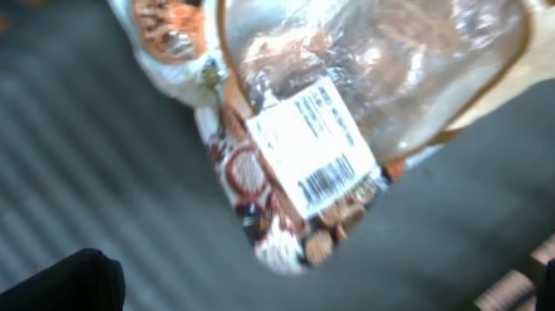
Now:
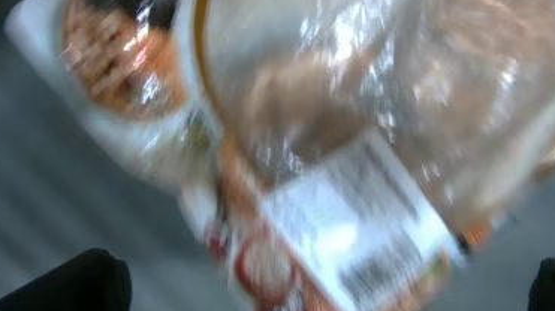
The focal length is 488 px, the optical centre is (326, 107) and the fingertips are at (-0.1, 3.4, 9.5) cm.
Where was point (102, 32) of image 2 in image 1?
out of view
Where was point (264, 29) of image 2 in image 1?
[261, 9]
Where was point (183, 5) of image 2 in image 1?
out of view
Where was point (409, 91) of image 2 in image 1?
[352, 56]
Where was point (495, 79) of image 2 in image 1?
[410, 56]
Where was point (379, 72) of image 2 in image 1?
[333, 41]
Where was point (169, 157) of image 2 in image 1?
[190, 88]
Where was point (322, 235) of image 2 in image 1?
[291, 144]
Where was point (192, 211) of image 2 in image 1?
[201, 125]
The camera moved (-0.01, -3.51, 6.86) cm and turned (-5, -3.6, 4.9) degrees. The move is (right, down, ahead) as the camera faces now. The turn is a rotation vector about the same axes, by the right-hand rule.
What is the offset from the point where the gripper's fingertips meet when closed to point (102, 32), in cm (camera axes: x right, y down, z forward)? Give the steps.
In image 1: out of view, so can't triangulate
Depth by eye: about 13.7 cm
Right of the camera = (x - centre x) * depth / focal length = (102 - 326) * 13.7 / 488 = -6.3 cm
Down from the camera = (y - centre y) * depth / focal length = (32 - 107) * 13.7 / 488 = -2.1 cm
Offset = (right, down, depth) - fingertips = (-6.3, -2.1, 13.7) - (-0.1, 3.4, 9.5) = (-6.2, -5.5, 4.2) cm
Between the fingers? no
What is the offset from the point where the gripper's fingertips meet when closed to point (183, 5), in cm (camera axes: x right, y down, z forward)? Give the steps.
In image 1: out of view, so can't triangulate
Depth by eye: about 13.9 cm
Right of the camera = (x - centre x) * depth / focal length = (183 - 326) * 13.9 / 488 = -4.1 cm
Down from the camera = (y - centre y) * depth / focal length = (5 - 107) * 13.9 / 488 = -2.9 cm
Offset = (right, down, depth) - fingertips = (-4.1, -2.9, 13.9) - (-0.1, 3.4, 9.5) = (-4.0, -6.3, 4.4) cm
Between the fingers? no
